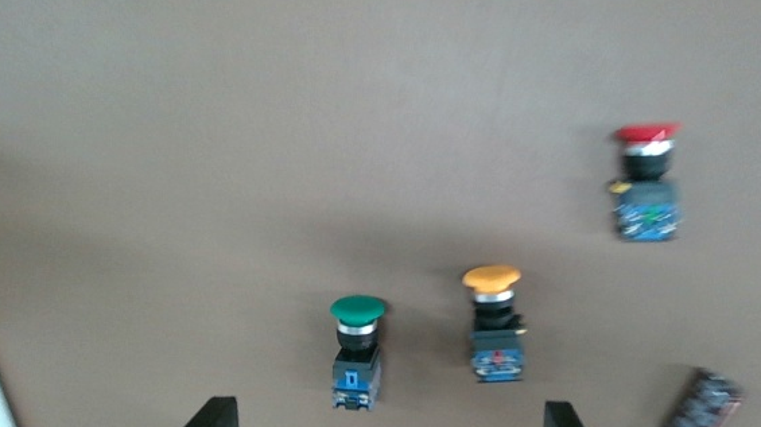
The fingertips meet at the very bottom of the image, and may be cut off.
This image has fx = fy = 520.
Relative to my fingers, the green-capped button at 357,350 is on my left.
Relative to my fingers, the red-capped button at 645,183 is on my right.
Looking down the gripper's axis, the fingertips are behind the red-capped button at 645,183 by 193 mm.
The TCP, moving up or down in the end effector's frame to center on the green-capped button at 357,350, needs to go 58 mm down.
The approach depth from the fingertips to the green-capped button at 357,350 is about 213 mm.
